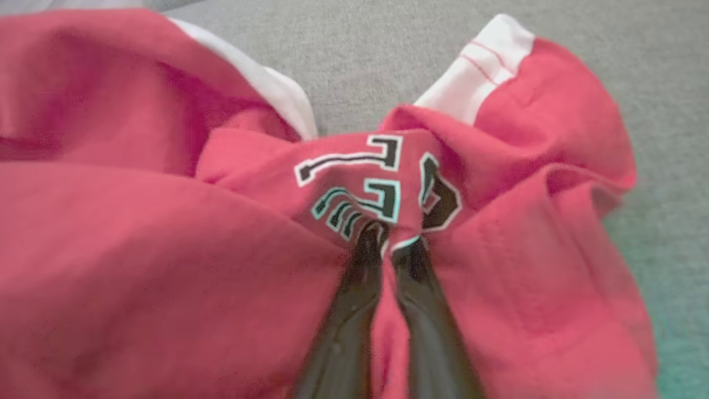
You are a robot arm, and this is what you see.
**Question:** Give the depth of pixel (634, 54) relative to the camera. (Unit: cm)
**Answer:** Approximately 12.6 cm.

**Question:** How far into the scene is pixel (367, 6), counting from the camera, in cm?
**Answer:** I'd estimate 18.8 cm.

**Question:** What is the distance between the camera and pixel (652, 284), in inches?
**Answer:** That's 3.2 in.

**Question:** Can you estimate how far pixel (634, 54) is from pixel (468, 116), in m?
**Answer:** It comes to 0.076 m.

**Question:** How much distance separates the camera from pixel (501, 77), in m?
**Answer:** Approximately 0.115 m.

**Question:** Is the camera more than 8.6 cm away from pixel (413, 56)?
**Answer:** Yes.

